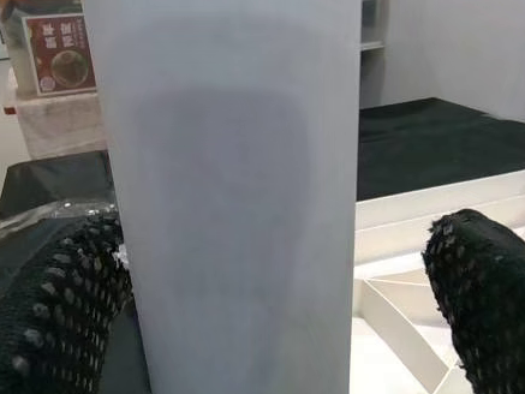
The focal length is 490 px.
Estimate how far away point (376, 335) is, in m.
0.372
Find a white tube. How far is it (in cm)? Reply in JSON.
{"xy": [225, 23], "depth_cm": 6.6}
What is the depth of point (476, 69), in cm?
89.3
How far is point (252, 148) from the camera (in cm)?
7.1
